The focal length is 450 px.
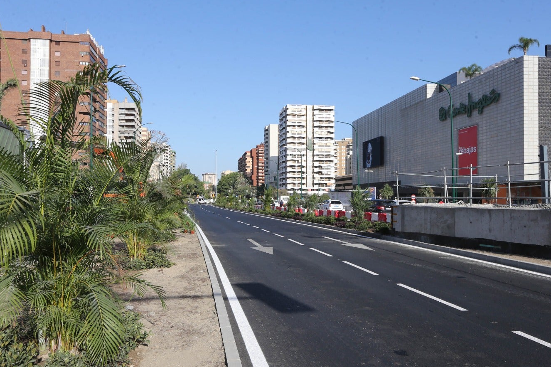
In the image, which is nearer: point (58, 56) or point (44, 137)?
point (44, 137)

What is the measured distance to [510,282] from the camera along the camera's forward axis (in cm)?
1025

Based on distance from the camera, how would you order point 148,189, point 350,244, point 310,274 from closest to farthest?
1. point 310,274
2. point 148,189
3. point 350,244

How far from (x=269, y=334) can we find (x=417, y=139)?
208 ft

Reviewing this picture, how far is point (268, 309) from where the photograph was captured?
803cm

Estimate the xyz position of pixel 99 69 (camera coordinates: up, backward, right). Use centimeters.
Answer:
(137, -540, -212)

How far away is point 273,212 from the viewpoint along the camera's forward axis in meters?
48.9

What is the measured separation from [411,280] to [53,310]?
320 inches

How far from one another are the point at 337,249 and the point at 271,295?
8021 mm

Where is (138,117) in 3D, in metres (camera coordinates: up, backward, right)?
(0.85, -5.80, -1.76)

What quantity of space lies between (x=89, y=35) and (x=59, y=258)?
84239mm

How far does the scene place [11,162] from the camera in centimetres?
463

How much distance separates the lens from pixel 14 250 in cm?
420

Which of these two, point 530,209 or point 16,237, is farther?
point 530,209

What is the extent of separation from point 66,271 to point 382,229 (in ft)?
61.2

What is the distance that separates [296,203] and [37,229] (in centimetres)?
4411

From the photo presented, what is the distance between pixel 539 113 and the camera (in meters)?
44.5

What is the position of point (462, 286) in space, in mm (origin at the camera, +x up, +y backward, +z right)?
(-2253, -9823, 4076)

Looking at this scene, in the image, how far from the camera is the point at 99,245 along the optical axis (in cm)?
485

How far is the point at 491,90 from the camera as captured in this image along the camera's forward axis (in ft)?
161

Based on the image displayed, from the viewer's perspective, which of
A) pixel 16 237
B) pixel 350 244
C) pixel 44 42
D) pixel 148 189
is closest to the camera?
pixel 16 237

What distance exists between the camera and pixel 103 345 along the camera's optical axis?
182 inches

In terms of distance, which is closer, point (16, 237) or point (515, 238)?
point (16, 237)
